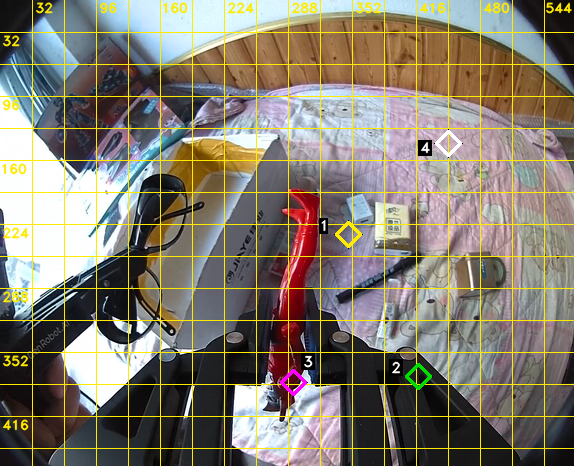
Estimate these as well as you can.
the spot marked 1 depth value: 32.9cm
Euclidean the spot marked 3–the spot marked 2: 6.7cm
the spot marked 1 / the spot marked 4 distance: 31.5cm
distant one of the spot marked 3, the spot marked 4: the spot marked 4
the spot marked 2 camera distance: 5.2cm
